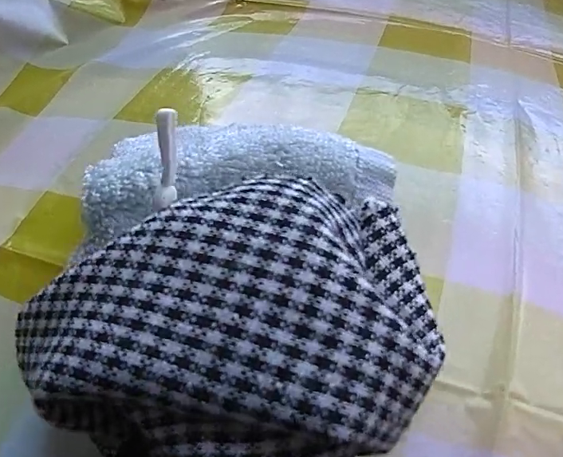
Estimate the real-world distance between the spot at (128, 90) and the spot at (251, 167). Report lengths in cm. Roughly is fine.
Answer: 16 centimetres
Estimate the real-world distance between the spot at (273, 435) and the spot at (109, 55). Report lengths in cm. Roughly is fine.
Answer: 28 centimetres
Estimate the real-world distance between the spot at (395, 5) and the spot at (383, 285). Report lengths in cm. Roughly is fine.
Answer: 28 centimetres
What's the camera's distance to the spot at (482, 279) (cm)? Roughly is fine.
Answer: 16 centimetres
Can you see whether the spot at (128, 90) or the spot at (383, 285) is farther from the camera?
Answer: the spot at (128, 90)
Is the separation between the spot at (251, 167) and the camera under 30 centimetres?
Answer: yes
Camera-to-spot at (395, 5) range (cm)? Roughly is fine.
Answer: 31 centimetres
